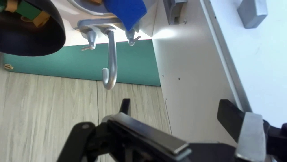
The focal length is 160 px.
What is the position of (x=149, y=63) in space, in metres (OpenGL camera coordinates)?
(0.053, 0.195, -1.683)

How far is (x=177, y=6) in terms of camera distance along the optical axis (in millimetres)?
238

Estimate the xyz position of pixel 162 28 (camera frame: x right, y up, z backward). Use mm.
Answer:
(42, 124, -383)

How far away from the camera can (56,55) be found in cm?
133.2

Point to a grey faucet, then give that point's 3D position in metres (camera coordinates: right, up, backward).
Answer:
[111, 56], at (-0.080, 0.063, -0.410)

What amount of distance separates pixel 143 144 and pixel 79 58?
1456mm

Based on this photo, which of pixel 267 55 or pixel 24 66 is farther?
pixel 24 66

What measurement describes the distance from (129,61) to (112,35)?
3.825ft

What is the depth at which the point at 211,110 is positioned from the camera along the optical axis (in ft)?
0.66

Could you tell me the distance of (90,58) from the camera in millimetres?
1452

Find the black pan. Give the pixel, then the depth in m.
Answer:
(33, 44), 0.357 m

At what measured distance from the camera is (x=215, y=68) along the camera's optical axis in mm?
181

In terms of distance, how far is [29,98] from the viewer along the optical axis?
1.30m

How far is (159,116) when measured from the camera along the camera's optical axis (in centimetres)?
190.4

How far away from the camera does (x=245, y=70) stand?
0.516ft

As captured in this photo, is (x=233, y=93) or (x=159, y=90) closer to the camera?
(x=233, y=93)

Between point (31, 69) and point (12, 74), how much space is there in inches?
5.43

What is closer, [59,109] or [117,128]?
[117,128]

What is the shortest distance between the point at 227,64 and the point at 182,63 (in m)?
0.11
